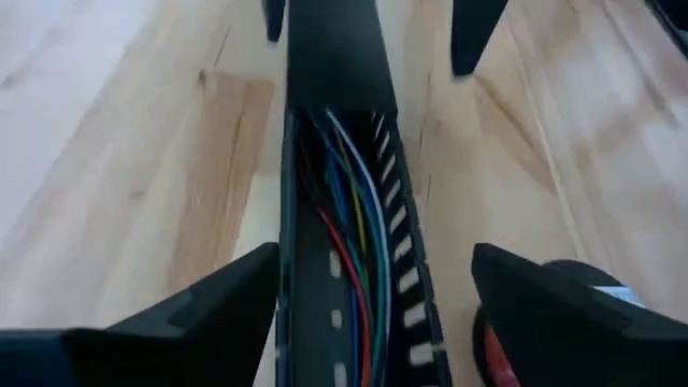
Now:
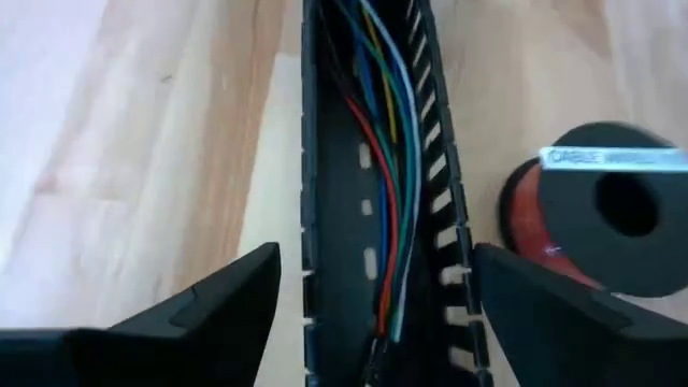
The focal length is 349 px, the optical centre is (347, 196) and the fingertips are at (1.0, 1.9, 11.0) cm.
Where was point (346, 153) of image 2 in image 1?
[317, 262]
